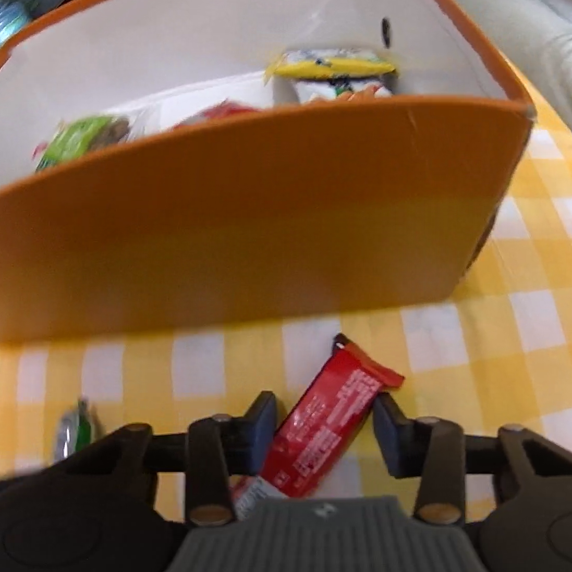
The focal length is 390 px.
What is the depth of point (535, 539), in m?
0.046
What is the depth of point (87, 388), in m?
0.171
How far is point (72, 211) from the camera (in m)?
0.086
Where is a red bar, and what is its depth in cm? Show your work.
Position in the image: (327, 428)
Edges: (284, 420), (338, 459)
Apparent size = √((338 - 284)² + (459 - 420)²) = 67 px
True size ≈ 2.3 cm
Depth = focal length × true size / apparent size = 390 × 2.3 / 67 = 13.4 cm
